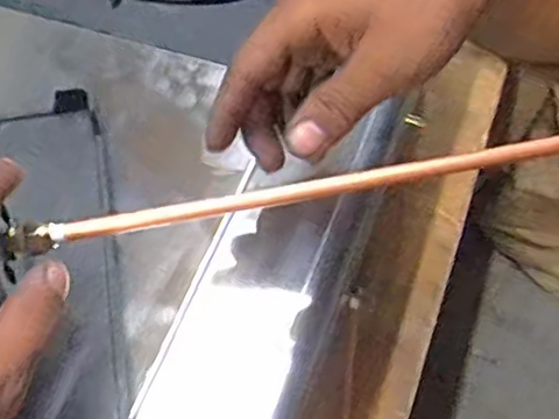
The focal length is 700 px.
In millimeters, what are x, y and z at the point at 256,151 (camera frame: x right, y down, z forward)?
(-12, -29, 356)

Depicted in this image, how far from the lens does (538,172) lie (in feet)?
4.460

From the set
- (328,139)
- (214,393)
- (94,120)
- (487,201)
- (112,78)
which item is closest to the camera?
(328,139)

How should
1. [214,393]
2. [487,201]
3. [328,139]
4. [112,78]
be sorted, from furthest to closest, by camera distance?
[487,201]
[214,393]
[112,78]
[328,139]

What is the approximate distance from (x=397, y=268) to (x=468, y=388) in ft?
2.933

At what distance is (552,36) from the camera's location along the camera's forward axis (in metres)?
0.360

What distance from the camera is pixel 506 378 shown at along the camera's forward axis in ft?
4.895

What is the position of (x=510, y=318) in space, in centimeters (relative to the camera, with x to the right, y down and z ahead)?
(50.9, 24.2, 160.3)

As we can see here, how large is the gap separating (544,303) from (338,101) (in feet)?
4.813

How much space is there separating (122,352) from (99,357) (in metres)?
0.013

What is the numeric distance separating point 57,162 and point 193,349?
344mm

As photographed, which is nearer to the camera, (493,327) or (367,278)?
(367,278)

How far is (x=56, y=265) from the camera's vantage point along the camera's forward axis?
286mm

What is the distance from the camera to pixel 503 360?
1.501m

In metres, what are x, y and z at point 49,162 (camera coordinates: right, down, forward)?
(-0.141, -0.029, 0.424)

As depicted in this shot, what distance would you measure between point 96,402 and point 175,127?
191 mm

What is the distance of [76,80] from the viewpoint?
0.474m

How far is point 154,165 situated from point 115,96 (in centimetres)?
6.0

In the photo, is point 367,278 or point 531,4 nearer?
point 531,4

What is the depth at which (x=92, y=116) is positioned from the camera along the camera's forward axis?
16.74 inches

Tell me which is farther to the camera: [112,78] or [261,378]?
[261,378]

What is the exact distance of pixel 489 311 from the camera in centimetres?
160.1

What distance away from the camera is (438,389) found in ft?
4.973
